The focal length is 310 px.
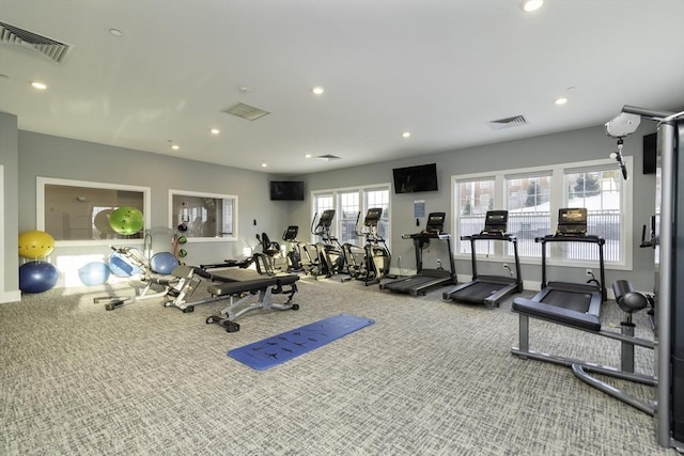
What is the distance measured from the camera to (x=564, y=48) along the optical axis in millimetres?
2998

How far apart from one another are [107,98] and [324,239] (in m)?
5.11

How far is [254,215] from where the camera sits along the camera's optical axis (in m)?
9.46

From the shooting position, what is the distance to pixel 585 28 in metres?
2.70

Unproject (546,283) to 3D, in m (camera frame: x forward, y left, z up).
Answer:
(5.64, -3.72, -1.01)

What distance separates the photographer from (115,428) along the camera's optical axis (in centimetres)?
189

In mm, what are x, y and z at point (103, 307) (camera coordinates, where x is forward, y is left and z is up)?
(4727, 3639, -1205)

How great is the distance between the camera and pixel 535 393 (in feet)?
7.51

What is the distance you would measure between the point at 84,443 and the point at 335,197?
7.89 metres

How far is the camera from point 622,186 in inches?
203

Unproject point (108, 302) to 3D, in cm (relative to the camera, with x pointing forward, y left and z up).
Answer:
(484, 364, -117)

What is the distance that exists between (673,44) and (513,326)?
3222 mm

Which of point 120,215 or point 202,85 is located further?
point 120,215

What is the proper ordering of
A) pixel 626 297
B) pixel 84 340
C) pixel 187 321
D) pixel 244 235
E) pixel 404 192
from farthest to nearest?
pixel 244 235, pixel 404 192, pixel 187 321, pixel 84 340, pixel 626 297

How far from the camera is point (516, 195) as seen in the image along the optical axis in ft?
20.5

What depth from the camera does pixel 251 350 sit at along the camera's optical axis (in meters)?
3.05

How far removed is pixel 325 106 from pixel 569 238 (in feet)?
14.3

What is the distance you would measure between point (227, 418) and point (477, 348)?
93.3 inches

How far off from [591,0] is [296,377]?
3.72 m

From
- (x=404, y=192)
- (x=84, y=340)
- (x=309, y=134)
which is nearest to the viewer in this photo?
(x=84, y=340)

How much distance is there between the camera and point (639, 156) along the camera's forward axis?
4953 millimetres

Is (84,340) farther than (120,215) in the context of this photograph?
No

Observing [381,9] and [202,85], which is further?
[202,85]
